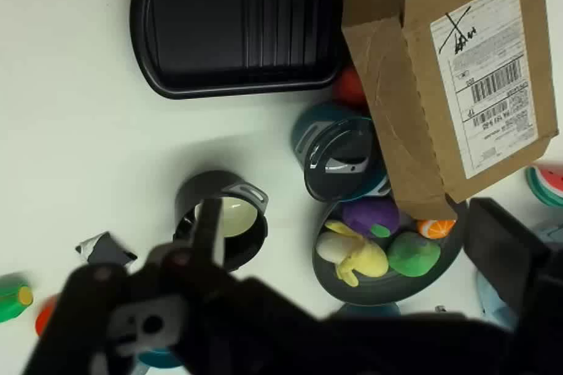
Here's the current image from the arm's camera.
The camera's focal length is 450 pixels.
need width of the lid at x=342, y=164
Maybe 9.4 centimetres.
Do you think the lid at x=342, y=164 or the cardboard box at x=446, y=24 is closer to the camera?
The cardboard box, by the look of it.
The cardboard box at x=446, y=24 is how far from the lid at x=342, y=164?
Looks like 17.8 centimetres.
